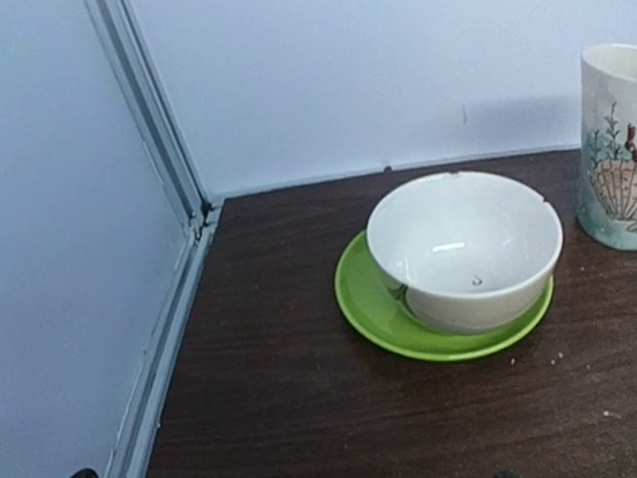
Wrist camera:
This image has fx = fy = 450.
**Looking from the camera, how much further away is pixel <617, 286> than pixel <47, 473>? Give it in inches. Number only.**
2.4

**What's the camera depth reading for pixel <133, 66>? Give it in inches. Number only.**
16.1

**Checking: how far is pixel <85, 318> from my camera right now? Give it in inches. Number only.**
11.8

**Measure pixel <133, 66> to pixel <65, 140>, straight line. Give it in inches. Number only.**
5.4

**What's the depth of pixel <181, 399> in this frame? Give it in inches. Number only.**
11.1

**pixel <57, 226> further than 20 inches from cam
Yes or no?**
no

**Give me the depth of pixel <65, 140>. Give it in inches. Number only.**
12.2

